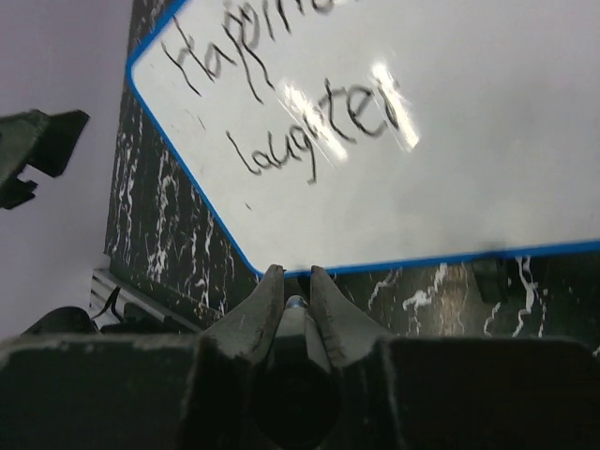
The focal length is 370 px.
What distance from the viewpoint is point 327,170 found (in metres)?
0.235

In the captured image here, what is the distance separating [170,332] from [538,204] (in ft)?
1.500

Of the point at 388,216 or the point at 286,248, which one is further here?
the point at 286,248

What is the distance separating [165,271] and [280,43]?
1.360 feet

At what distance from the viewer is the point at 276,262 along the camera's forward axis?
32.0 centimetres

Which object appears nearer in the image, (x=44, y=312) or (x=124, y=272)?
(x=124, y=272)

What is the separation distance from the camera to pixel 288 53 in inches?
7.92

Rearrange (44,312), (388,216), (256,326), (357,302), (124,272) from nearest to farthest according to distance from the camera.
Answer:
(256,326), (388,216), (357,302), (124,272), (44,312)

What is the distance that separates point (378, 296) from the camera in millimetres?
283

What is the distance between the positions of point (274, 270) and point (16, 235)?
72.8 centimetres

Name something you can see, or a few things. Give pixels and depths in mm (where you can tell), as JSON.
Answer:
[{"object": "whiteboard", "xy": [450, 187], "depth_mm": 199}, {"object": "dark marker", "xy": [296, 304]}]

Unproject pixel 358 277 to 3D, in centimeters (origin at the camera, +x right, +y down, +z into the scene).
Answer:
(4.4, 3.9, 29.6)

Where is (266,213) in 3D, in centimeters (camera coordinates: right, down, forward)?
(-2.9, -1.2, 29.0)

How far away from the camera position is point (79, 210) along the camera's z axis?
722mm

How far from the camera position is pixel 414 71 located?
174 mm

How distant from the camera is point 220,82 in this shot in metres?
0.237

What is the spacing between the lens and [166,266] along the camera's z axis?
0.530m

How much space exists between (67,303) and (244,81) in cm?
71.4
